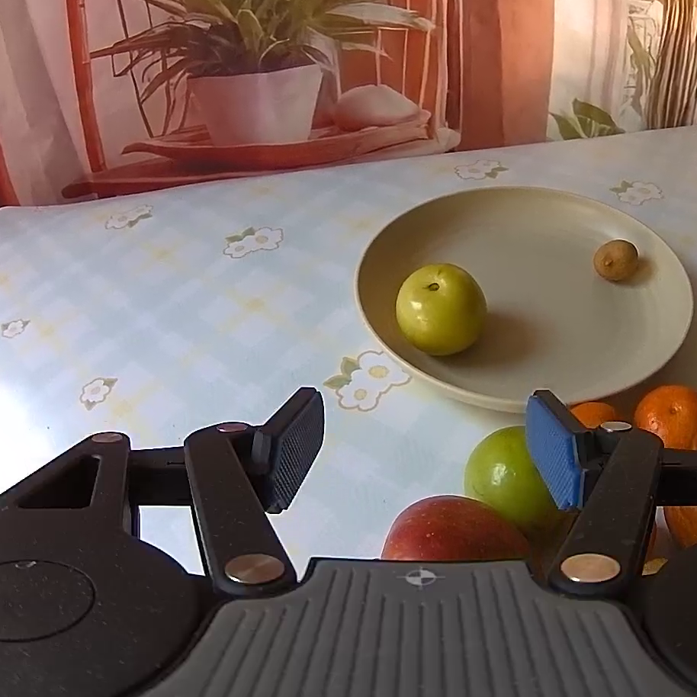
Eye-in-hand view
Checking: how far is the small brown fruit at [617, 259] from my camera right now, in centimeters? approximately 33.5 centimeters
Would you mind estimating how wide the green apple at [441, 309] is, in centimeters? approximately 4.7 centimeters
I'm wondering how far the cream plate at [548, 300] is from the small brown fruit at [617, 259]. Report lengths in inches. approximately 1.9 inches
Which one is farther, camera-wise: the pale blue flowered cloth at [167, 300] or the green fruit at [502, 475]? the pale blue flowered cloth
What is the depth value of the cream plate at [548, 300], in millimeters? approximately 338 millimeters
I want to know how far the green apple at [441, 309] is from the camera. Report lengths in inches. approximately 11.1 inches
